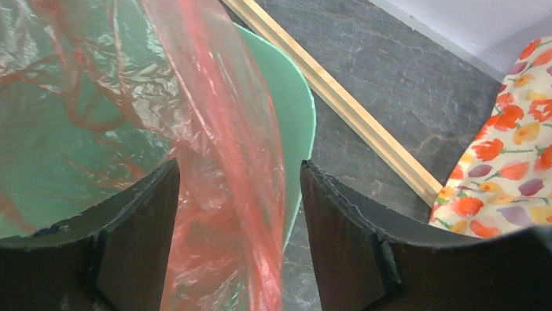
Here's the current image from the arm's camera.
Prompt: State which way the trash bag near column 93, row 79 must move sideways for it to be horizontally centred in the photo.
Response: right

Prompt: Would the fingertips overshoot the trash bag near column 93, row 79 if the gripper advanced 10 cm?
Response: yep

